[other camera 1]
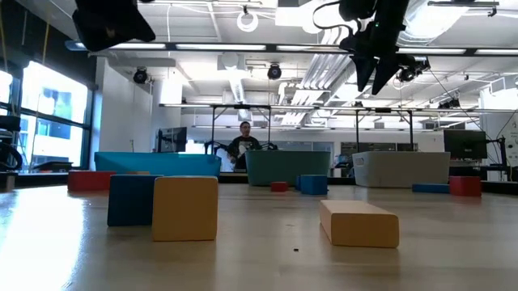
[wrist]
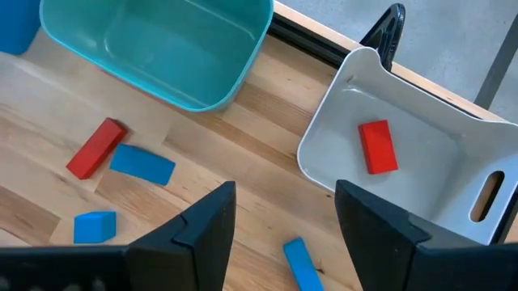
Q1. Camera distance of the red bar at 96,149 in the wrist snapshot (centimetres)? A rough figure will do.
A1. 30cm

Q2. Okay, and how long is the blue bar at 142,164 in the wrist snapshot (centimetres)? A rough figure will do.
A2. 7cm

